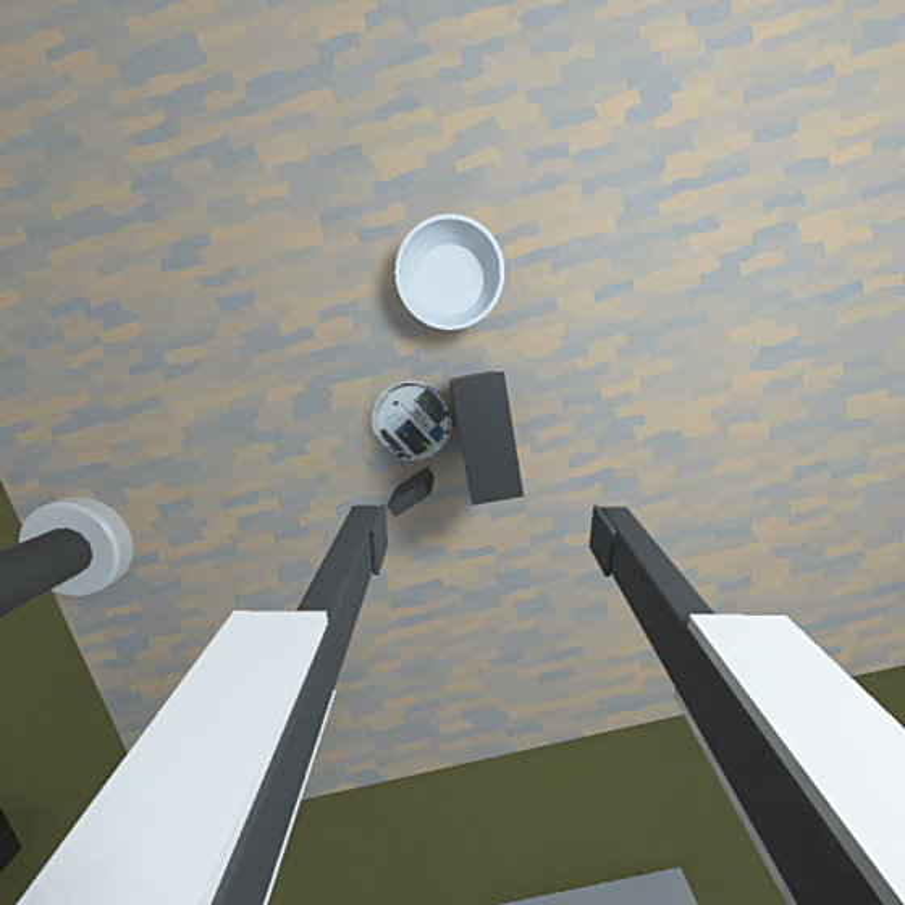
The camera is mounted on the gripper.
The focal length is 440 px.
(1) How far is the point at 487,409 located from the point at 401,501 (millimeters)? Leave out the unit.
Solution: 114
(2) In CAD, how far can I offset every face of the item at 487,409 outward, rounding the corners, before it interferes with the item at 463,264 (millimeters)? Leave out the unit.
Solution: 37
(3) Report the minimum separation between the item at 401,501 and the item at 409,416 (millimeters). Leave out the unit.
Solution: 9
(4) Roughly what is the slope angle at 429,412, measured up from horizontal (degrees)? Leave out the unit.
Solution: 0
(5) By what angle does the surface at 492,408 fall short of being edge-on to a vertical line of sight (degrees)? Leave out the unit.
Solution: 90
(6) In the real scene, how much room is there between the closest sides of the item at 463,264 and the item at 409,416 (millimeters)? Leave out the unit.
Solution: 49
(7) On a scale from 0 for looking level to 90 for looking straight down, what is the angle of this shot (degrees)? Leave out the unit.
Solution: 79
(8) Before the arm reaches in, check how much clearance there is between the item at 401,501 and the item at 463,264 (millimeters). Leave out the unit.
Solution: 118
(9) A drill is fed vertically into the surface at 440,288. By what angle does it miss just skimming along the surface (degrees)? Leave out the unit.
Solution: 90
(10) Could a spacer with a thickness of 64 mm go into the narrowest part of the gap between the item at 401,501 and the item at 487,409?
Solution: no
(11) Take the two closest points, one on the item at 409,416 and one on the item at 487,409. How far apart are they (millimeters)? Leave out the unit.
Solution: 5
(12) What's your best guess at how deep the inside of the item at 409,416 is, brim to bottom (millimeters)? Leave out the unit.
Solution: 8
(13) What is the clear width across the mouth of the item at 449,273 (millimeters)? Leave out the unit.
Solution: 77
